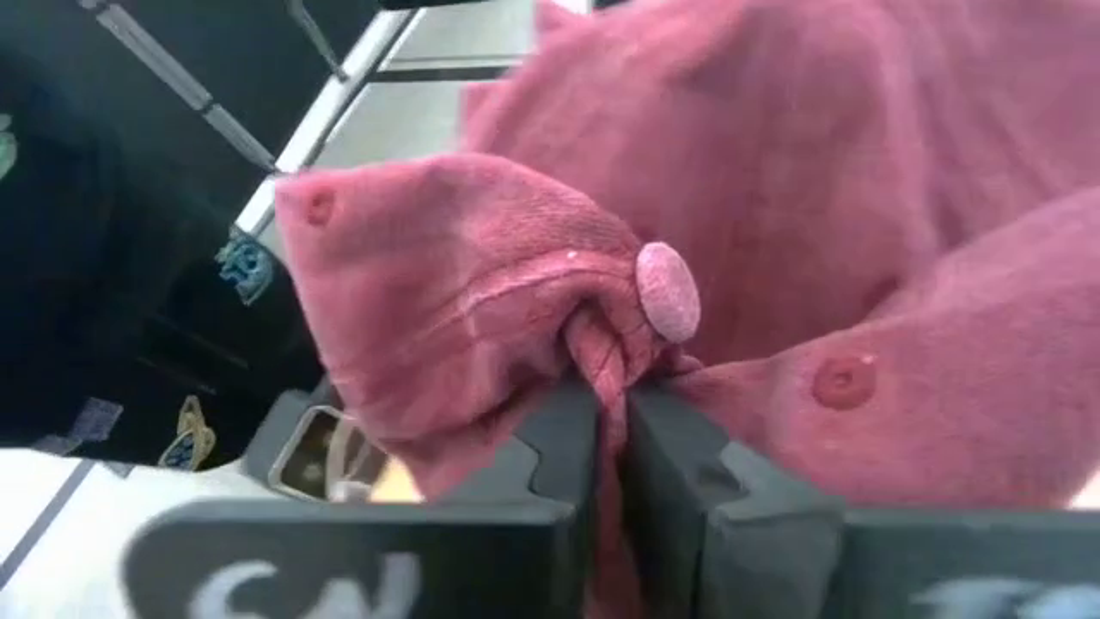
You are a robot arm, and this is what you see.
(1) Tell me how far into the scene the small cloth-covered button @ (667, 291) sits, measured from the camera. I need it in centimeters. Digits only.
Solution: 10.1
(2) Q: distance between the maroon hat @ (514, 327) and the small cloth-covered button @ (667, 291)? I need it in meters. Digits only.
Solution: 0.029
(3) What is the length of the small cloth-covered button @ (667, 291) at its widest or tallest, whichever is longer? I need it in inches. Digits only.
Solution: 0.8
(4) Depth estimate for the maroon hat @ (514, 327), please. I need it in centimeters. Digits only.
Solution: 10.6
